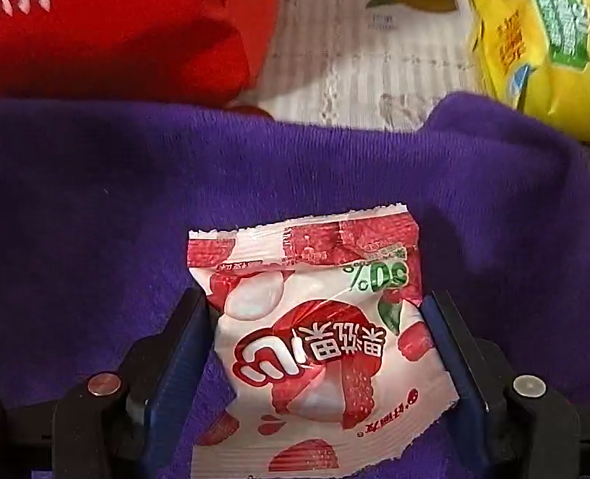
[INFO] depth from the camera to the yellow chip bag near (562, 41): 14 cm
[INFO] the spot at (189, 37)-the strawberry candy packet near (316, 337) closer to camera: the strawberry candy packet near (316, 337)
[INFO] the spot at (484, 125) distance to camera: 14 cm
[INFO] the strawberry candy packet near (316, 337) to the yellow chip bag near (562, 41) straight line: 15 cm
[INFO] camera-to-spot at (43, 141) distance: 16 cm
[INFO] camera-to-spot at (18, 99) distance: 18 cm
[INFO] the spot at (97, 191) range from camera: 17 cm
